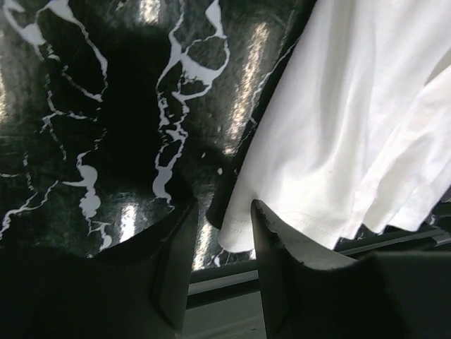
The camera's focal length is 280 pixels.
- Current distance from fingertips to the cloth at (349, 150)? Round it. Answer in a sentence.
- The Euclidean distance from the gripper fingertips to the cloth at (349, 150) is 8 centimetres.
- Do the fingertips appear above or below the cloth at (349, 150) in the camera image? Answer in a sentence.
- The fingertips appear below the cloth at (349, 150) in the camera image.
